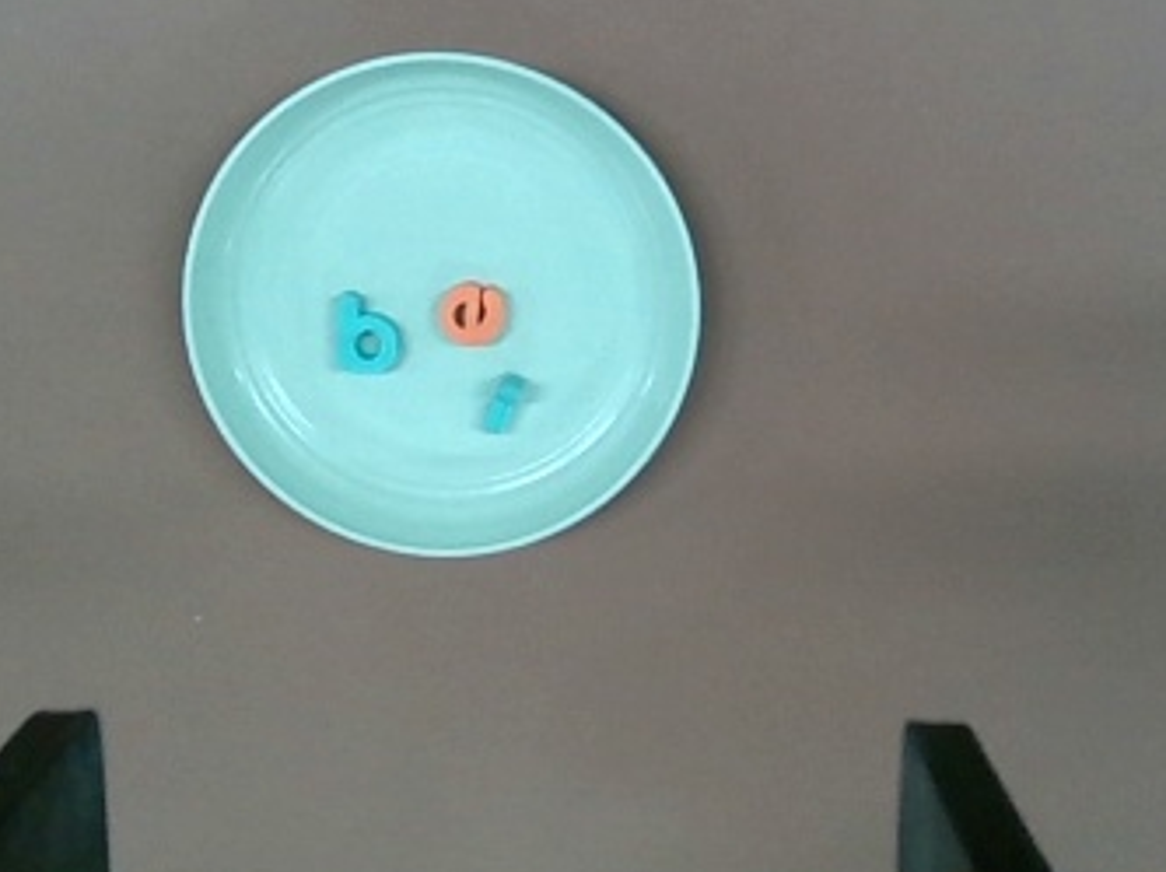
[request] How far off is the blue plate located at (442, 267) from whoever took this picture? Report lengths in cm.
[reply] 53.5 cm.
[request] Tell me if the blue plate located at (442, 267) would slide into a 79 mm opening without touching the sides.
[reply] No.
